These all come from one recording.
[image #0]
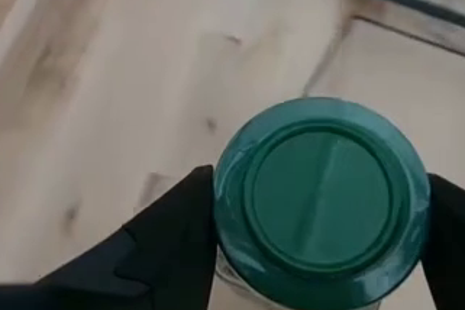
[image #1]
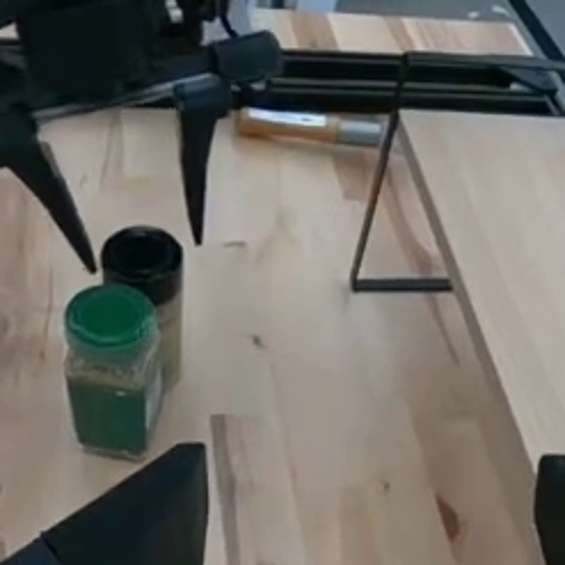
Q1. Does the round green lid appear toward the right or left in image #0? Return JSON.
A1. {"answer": "right"}

